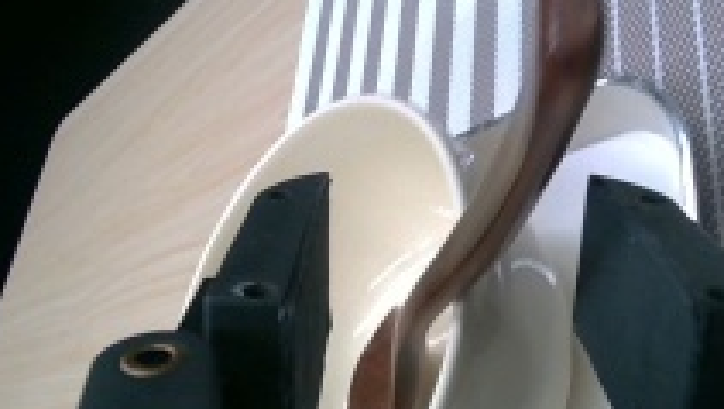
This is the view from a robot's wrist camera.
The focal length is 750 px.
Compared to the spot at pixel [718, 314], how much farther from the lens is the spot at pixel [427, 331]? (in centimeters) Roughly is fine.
8
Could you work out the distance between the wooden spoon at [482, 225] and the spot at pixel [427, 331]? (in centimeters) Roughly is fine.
6
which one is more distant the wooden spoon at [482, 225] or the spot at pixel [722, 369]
wooden spoon at [482, 225]
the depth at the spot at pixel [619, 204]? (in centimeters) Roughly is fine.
9
